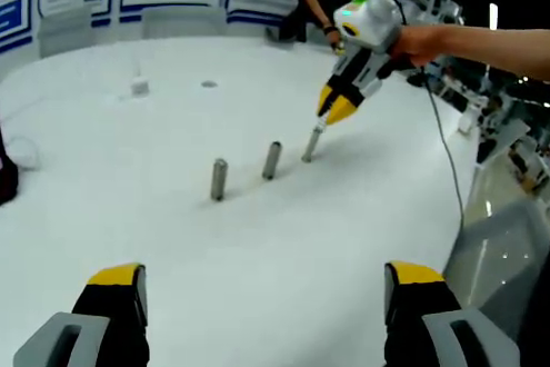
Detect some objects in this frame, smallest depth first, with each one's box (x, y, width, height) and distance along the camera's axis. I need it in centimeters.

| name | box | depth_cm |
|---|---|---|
| silver metal cylinder | [211, 159, 17, 42] | 25.2 |
| silver metal cylinder | [262, 141, 20, 39] | 30.9 |
| silver metal cylinder | [302, 127, 20, 35] | 34.5 |
| gray chair | [142, 6, 85, 33] | 87.8 |

